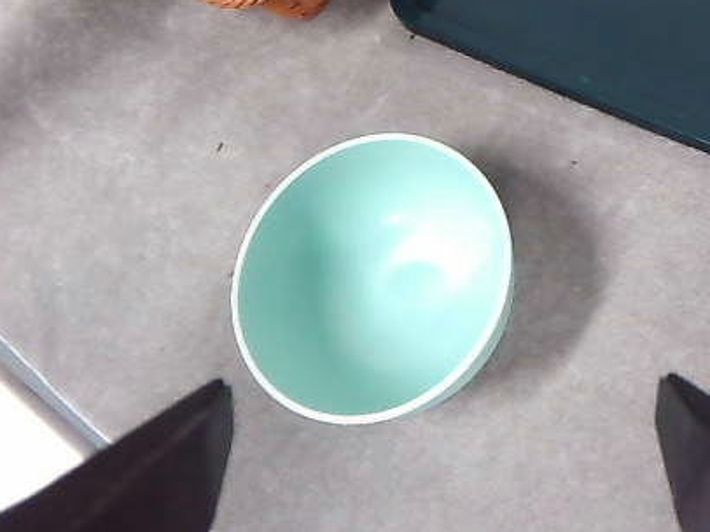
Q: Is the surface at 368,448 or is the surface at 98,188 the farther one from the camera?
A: the surface at 98,188
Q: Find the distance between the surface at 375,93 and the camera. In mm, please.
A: 409 mm
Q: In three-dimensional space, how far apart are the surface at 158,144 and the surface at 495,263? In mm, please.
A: 227 mm
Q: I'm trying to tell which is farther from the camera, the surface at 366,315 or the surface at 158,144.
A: the surface at 158,144
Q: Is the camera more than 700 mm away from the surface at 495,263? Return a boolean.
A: false
